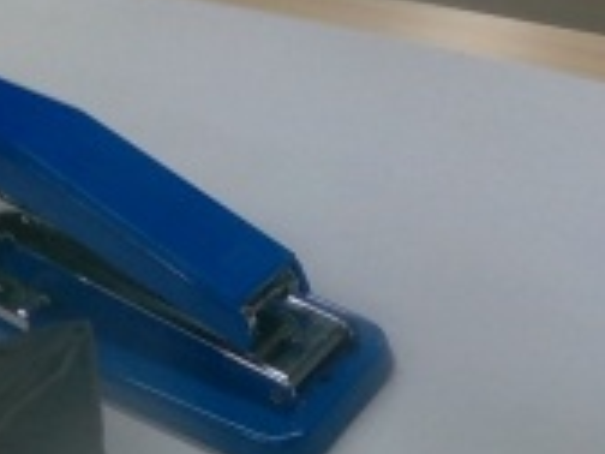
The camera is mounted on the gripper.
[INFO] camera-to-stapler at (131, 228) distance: 18.8 cm.
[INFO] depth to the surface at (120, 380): 19.8 cm.
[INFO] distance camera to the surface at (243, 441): 17.8 cm.
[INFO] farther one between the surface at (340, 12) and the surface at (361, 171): The surface at (340, 12).
